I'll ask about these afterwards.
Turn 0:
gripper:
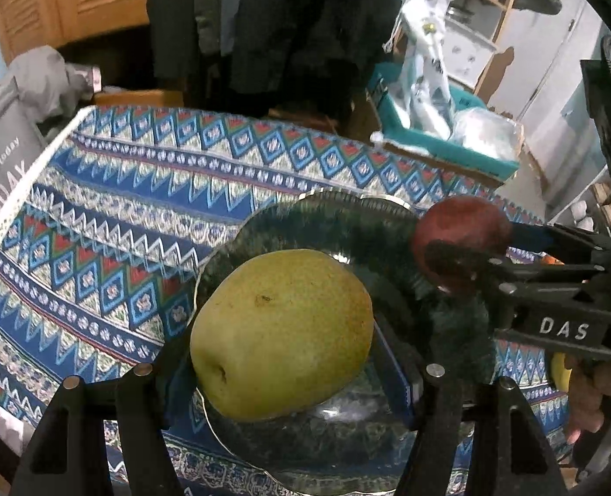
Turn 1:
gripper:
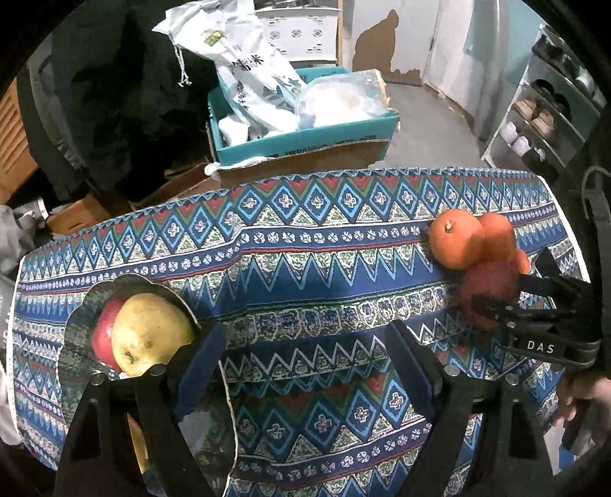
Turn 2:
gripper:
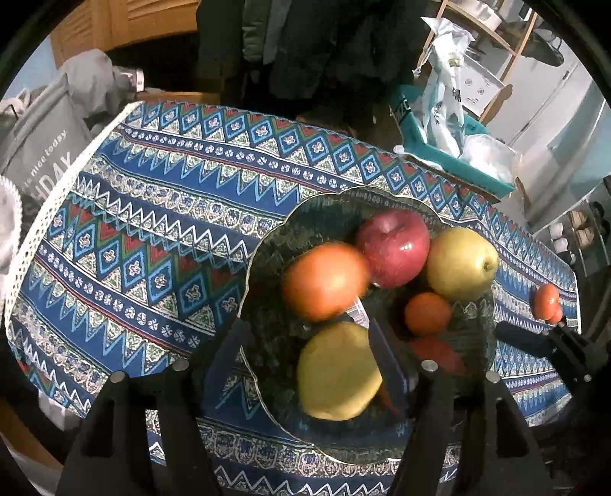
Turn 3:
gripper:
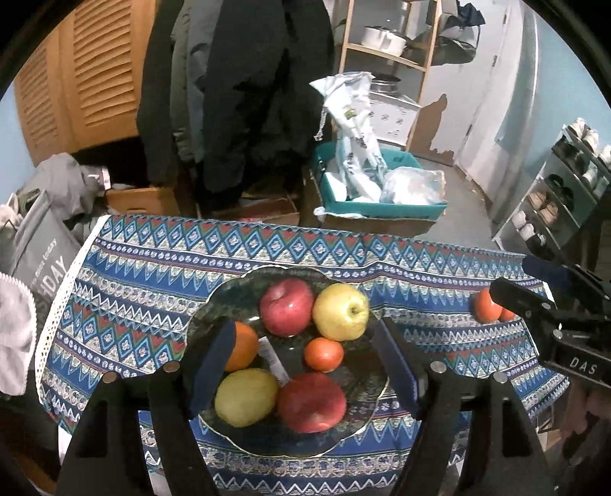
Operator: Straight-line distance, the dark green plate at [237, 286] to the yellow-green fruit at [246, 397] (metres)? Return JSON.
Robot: {"value_m": 0.154}
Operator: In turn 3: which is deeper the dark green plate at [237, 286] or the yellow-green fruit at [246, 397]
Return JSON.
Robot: {"value": "dark green plate"}
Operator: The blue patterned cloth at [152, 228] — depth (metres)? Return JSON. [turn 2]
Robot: {"value_m": 0.206}
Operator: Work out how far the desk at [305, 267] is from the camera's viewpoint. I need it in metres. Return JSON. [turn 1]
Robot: {"value_m": 0.210}
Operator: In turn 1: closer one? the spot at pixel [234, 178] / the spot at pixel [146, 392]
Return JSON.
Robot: {"value": "spot at pixel [146, 392]"}
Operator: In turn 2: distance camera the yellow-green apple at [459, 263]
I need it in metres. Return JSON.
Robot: {"value_m": 0.164}
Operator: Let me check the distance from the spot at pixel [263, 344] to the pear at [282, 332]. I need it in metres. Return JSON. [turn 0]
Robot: {"value_m": 0.007}
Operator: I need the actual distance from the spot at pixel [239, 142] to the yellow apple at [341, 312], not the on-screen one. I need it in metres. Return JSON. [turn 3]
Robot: {"value_m": 0.445}
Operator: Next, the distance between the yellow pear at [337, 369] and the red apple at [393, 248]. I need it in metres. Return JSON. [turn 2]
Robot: {"value_m": 0.104}
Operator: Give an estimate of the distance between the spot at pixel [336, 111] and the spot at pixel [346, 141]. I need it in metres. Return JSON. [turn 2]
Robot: {"value_m": 0.468}
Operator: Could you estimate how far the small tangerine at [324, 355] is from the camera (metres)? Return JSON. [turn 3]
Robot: {"value_m": 0.256}
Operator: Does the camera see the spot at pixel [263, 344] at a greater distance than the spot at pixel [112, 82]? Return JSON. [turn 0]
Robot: {"value": false}
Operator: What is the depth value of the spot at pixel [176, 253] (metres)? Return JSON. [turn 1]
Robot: {"value_m": 0.232}
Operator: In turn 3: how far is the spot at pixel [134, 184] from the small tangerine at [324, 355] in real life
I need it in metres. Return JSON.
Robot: {"value_m": 0.870}
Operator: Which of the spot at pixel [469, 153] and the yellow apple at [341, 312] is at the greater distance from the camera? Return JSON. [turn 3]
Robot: {"value": "spot at pixel [469, 153]"}
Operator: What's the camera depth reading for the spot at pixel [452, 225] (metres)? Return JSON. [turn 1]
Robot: {"value_m": 0.194}
